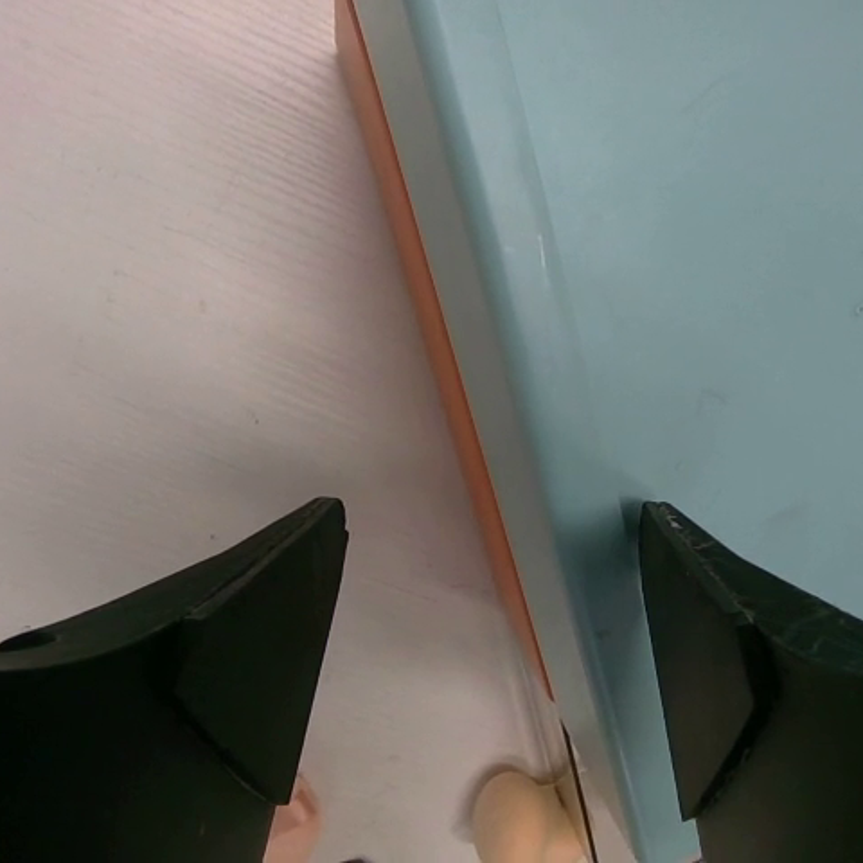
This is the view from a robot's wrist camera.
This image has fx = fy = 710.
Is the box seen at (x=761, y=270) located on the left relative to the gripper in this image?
no
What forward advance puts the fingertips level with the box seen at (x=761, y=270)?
1.4 in
